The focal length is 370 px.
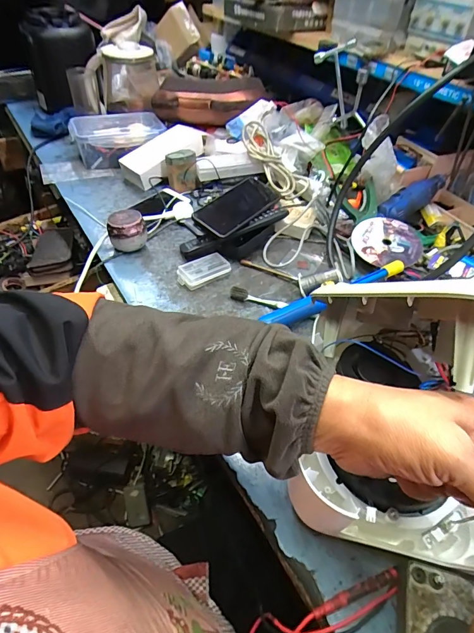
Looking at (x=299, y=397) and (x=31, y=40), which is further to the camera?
(x=31, y=40)

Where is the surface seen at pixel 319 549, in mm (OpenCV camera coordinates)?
(78, 221, 356)

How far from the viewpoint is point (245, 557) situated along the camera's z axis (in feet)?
1.932

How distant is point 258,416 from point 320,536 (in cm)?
19.4

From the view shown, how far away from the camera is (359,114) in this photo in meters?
0.763

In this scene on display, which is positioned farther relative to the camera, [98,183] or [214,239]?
[98,183]

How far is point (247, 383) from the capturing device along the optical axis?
253 millimetres

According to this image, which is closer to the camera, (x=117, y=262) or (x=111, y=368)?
(x=111, y=368)

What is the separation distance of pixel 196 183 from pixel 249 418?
68.0cm

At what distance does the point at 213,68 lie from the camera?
1054 millimetres

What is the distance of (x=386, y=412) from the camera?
236 mm

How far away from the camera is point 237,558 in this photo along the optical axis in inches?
23.08

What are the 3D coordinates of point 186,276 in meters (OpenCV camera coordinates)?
(-0.082, -0.065, 0.603)

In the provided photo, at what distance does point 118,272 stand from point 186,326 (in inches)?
15.22

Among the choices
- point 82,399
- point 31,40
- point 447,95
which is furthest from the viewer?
point 31,40

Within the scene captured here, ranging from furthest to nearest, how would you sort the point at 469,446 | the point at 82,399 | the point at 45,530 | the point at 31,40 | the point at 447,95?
the point at 31,40 > the point at 447,95 > the point at 82,399 > the point at 45,530 > the point at 469,446

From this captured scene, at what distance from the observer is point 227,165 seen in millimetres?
821

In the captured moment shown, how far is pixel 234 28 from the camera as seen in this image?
100.0 centimetres

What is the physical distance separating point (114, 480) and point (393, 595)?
1.005 m

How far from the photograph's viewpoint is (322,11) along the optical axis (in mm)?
815

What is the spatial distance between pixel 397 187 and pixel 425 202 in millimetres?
60

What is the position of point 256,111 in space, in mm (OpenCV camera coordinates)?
(43, -440, 804)

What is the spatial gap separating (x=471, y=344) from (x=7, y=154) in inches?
55.34
